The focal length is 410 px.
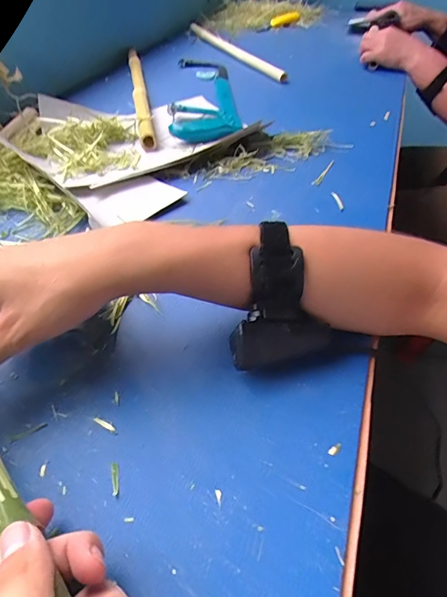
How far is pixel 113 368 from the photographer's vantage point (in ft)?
1.012

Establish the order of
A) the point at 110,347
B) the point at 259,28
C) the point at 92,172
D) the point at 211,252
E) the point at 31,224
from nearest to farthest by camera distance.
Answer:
the point at 211,252, the point at 110,347, the point at 31,224, the point at 92,172, the point at 259,28

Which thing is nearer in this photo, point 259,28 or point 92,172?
point 92,172

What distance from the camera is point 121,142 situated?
578 millimetres

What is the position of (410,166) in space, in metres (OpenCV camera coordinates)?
(0.551, -0.389, 1.194)

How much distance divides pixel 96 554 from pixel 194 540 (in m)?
0.059

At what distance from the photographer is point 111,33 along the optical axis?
92.1cm

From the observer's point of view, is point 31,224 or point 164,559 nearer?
point 164,559

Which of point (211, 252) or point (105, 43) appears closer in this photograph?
point (211, 252)

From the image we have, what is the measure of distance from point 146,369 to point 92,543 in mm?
132

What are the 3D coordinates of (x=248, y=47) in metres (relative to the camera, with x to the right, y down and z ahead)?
(0.056, -0.568, 0.921)

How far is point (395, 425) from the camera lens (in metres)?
1.127

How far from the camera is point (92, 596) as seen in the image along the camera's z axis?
0.186 meters

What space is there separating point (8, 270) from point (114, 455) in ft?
0.443

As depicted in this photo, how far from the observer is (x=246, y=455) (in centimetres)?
26.1

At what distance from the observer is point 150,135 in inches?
21.70

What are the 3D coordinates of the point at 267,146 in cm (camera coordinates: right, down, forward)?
(6.2, -21.2, 57.0)

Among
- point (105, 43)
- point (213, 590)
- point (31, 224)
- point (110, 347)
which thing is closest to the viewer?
point (213, 590)

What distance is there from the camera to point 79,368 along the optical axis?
12.18 inches

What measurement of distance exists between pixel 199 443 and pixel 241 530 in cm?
5.8

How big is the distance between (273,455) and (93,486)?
0.370ft

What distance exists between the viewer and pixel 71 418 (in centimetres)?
28.0
